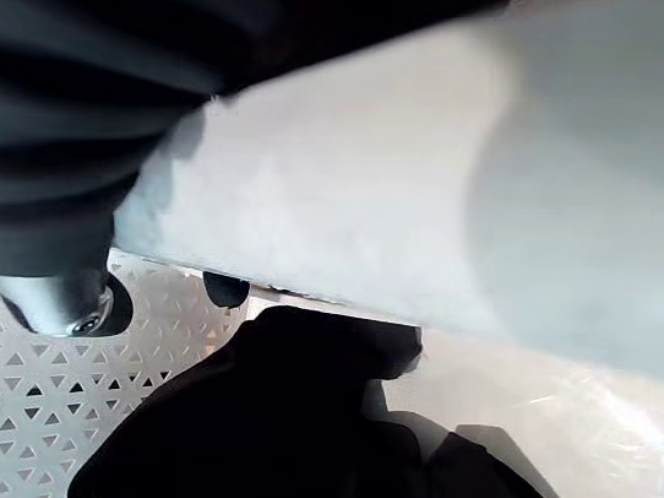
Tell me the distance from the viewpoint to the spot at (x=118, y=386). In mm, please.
201 mm, roughly.
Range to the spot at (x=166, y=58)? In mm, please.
It's about 43 mm away.
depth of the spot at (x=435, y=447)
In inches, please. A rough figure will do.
It's about 7 in away.
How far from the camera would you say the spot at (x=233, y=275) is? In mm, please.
Close to 80 mm.
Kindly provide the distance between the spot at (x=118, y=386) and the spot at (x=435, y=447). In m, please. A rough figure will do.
The distance is about 0.17 m.
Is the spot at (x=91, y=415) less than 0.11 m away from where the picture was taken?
no
